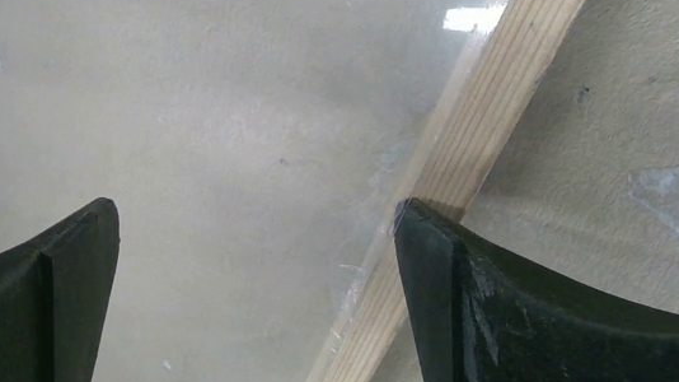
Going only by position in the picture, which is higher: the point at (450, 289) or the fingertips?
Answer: the fingertips
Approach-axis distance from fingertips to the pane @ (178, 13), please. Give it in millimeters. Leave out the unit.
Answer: 78
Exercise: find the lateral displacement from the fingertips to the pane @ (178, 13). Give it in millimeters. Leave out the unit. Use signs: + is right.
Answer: -28
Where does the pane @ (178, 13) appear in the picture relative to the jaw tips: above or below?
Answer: above
